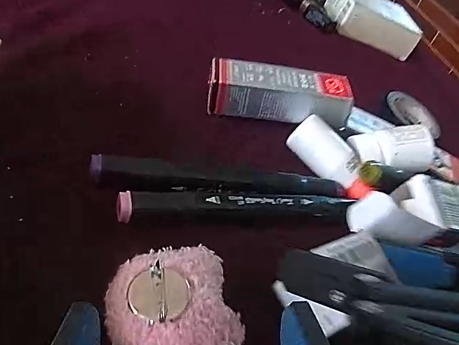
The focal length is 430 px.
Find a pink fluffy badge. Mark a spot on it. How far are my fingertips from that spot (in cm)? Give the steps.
Where the fingertips would meet: at (184, 318), depth ≈ 13.1 cm
Pink fluffy badge: at (177, 327), depth ≈ 15.1 cm
Ahead = object depth - fingertip depth = 15.1 - 13.1 = 2.0 cm
Right of the fingertips ≈ -0.2 cm
Down from the fingertips ≈ 0.9 cm
Total distance = √(ahead² + right² + down²) = √(2.0² + (-0.2)² + 0.9²) = 2.2 cm
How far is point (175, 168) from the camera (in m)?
0.21
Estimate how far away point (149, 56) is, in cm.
29.1
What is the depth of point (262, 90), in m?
0.26
